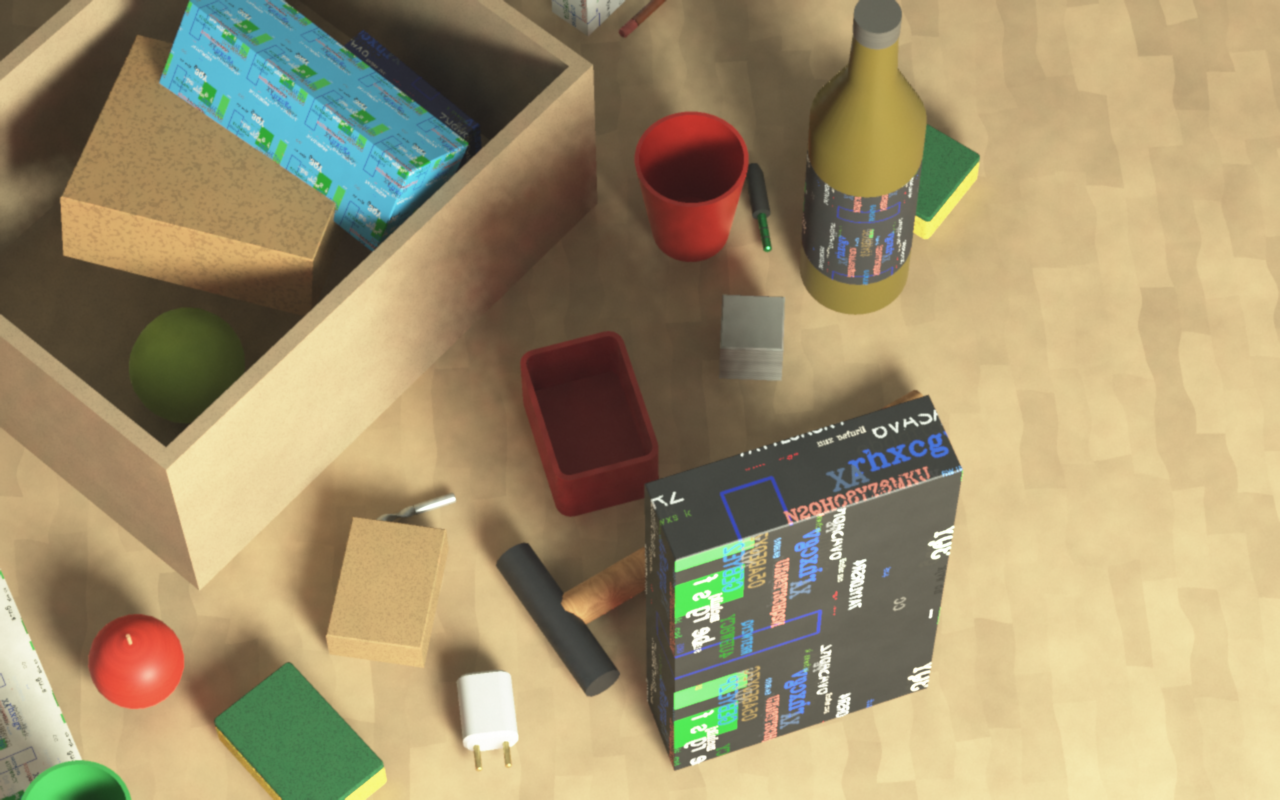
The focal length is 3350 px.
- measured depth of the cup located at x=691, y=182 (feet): 7.7
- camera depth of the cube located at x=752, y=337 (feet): 7.4
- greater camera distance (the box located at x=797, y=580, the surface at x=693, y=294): surface at x=693, y=294
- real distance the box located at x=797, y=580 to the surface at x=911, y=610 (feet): 0.4
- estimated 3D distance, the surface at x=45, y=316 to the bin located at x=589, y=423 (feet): 1.3
